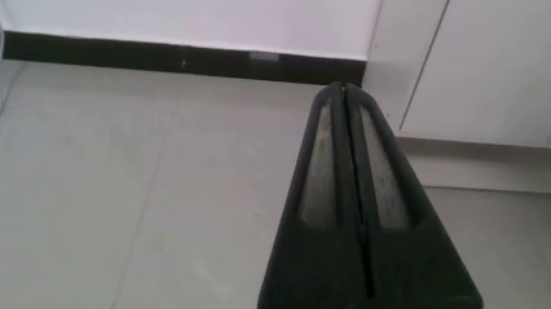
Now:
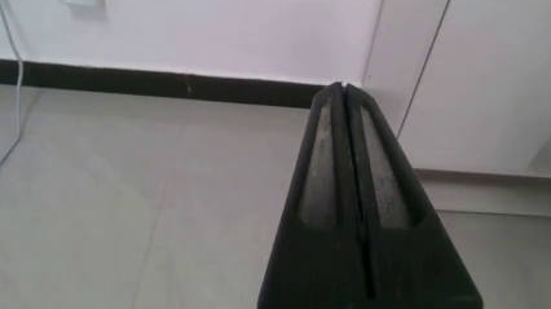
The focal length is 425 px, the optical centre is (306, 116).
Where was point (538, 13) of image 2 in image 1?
out of view
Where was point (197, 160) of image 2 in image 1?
[192, 136]
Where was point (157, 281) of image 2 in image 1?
[148, 262]
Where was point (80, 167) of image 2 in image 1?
[66, 142]
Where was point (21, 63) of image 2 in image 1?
[2, 33]
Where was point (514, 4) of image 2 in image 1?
out of view
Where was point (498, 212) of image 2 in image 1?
[515, 191]
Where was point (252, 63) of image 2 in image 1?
[252, 34]
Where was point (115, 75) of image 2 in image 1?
[104, 47]
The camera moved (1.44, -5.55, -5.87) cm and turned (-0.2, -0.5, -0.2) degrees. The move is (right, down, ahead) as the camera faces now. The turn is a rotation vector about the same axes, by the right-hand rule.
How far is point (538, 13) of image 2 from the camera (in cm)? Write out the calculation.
In image 1: out of view, so can't triangulate
Depth by eye ≈ 52.5 cm
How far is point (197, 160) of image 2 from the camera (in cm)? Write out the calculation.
In image 1: (192, 136)
Lens distortion: small
Corrected for the turn = (192, 136) rotated by (0.2, 0.5, 0.2) degrees = (196, 134)
Shift in y = 134 - 160 = -26 px
Pixels from centre = 134 - 116 = 18 px
Depth = (focal length · move down - pixels from centre · move ahead) / shift = (425 · (-5.55) - 18 · (-5.87)) / (-26) = (-2358.75 - (-105.66)) / (-26) = -2253.09 / (-26) = 86.7 cm
